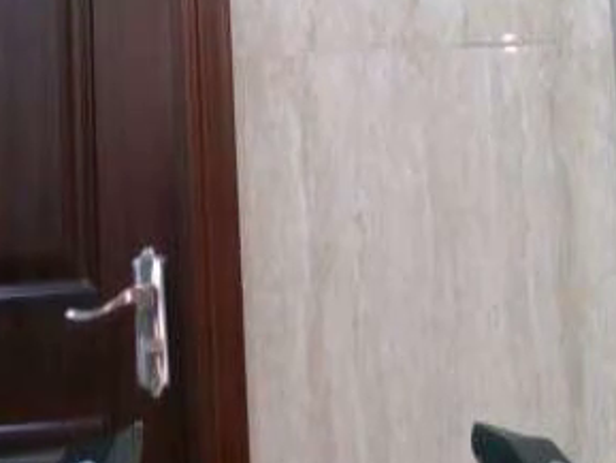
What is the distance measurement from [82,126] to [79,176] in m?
0.050

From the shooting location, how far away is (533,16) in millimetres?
928

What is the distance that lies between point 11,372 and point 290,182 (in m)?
0.418

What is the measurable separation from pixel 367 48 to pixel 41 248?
0.477 meters

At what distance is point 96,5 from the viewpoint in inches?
36.90

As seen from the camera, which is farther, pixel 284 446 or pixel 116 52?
pixel 116 52

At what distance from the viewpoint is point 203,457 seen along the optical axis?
825mm

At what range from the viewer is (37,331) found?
91.1 centimetres

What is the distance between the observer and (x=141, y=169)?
3.075 feet

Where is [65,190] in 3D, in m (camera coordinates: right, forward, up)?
(-0.328, 0.923, 0.041)

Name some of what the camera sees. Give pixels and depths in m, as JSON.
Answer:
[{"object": "door handle", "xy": [150, 318], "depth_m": 0.921}]

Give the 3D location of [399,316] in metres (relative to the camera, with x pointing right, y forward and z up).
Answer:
(0.116, 0.888, -0.081)

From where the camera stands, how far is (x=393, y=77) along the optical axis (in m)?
0.898

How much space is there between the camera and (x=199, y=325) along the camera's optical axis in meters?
0.831

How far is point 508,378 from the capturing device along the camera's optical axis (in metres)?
0.907

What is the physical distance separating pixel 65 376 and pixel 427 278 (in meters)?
0.487
